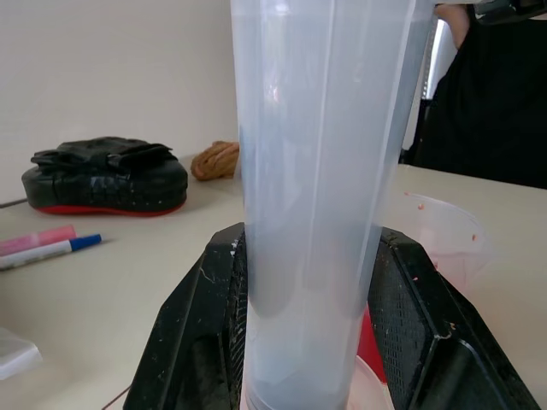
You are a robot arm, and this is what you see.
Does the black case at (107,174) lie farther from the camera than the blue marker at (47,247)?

yes

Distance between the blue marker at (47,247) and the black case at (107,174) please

11.5 cm

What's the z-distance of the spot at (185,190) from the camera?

49.4 cm

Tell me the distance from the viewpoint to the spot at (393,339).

7.2 cm

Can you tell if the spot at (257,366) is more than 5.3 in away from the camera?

no

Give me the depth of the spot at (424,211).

26.4 cm

